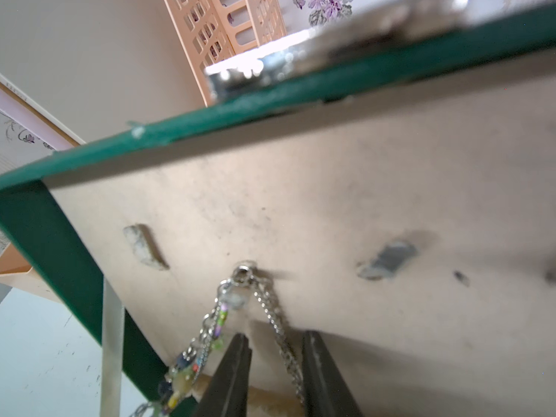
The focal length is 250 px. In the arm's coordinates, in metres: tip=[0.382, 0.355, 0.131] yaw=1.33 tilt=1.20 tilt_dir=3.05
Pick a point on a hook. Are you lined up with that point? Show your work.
Hook: at (244, 271)
Going straight down, the gripper lands at: (272, 346)
Offset right in the picture ≈ 0.002 m
Offset up in the picture ≈ 0.015 m
Picture right, in the arm's axes = (cos(yaw), sin(yaw)) = (cos(1.33), sin(1.33)) = (0.238, 0.971)
Picture up, in the arm's axes = (-sin(yaw), cos(yaw)) = (-0.971, 0.238)
Move = offset right × picture right + offset up × picture up = 0.002 × (0.238, 0.971) + 0.015 × (-0.971, 0.238) = (-0.014, 0.006) m
New position = tip + move = (0.382, 0.355) + (-0.014, 0.006) = (0.368, 0.361) m
Distance to move = √((-0.014)² + 0.006²) = 0.015 m
Lined up (within 0.02 m)? 0.015 < 0.02, so yes
